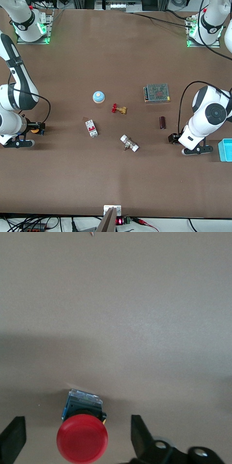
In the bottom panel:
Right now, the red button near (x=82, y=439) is 1in from the gripper tips.
